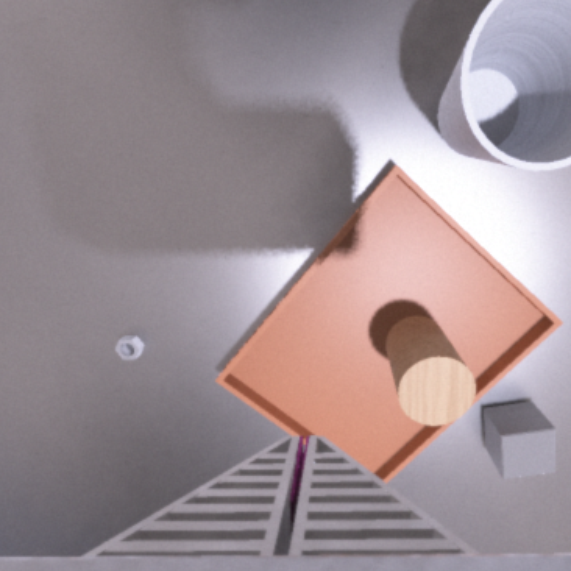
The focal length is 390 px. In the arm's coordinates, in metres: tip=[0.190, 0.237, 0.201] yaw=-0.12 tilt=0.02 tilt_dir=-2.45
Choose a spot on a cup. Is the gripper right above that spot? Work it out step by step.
Cup: at (546, 69)
Going straight down, the gripper lands at: (329, 290)
Error right in the picture: about 0.119 m
Error up in the picture: about 0.129 m
Picture right, in the arm's axes = (cos(yaw), sin(yaw)) = (cos(-0.12), sin(-0.12)) = (0.993, -0.120)
Picture up, in the arm's axes = (-sin(yaw), cos(yaw)) = (0.120, 0.993)
Move = error right * picture right + error up * picture up = 0.119 * (0.993, -0.120) + 0.129 * (0.120, 0.993) = (0.134, 0.114) m
New position = tip + move = (0.190, 0.237) + (0.134, 0.114) = (0.324, 0.351) m
Length of the move = sqrt(0.134^2 + 0.114^2) = 0.176 m
Lined up (within 0.02 m)? 0.176 >= 0.02, so no
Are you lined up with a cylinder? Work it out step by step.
Cylinder: at (428, 372)
Going straight down, the gripper lands at: (329, 290)
Error right in the picture: about 0.058 m
Error up in the picture: about -0.029 m
Picture right, in the arm's axes = (cos(yaw), sin(yaw)) = (cos(-0.12), sin(-0.12)) = (0.993, -0.120)
Picture up, in the arm's axes = (-sin(yaw), cos(yaw)) = (0.120, 0.993)
Move = error right * picture right + error up * picture up = 0.058 * (0.993, -0.120) + (-0.029) * (0.120, 0.993) = (0.054, -0.036) m
New position = tip + move = (0.190, 0.237) + (0.054, -0.036) = (0.244, 0.201) m
Length of the move = sqrt(0.054^2 + (-0.036)^2) = 0.065 m
Lined up (within 0.02 m)? 0.065 >= 0.02, so no
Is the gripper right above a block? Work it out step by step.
Block: at (520, 440)
Going straight down, the gripper lands at: (329, 290)
Error right in the picture: about 0.135 m
Error up in the picture: about -0.103 m
Picture right, in the arm's axes = (cos(yaw), sin(yaw)) = (cos(-0.12), sin(-0.12)) = (0.993, -0.120)
Picture up, in the arm's axes = (-sin(yaw), cos(yaw)) = (0.120, 0.993)
Move = error right * picture right + error up * picture up = 0.135 * (0.993, -0.120) + (-0.103) * (0.120, 0.993) = (0.122, -0.118) m
New position = tip + move = (0.190, 0.237) + (0.122, -0.118) = (0.312, 0.119) m
Length of the move = sqrt(0.122^2 + (-0.118)^2) = 0.170 m
Lined up (within 0.02 m)? 0.170 >= 0.02, so no
